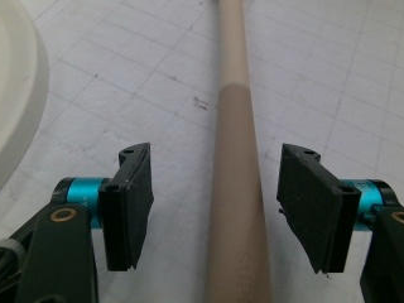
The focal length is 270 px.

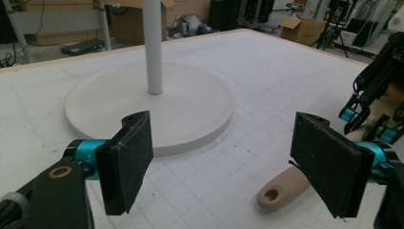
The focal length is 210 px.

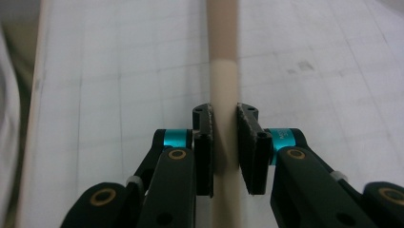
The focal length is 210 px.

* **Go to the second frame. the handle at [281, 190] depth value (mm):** 157
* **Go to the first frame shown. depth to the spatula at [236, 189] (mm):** 87
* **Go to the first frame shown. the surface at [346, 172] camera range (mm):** 128
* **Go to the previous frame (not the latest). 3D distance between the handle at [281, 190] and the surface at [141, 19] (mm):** 2230
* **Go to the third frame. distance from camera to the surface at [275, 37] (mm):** 130
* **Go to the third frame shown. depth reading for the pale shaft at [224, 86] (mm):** 96
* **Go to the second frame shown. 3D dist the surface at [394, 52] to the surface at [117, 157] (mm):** 286
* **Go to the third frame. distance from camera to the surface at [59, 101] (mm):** 122
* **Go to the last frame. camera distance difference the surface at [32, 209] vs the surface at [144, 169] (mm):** 31
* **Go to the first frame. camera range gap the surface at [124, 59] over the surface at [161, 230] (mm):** 40
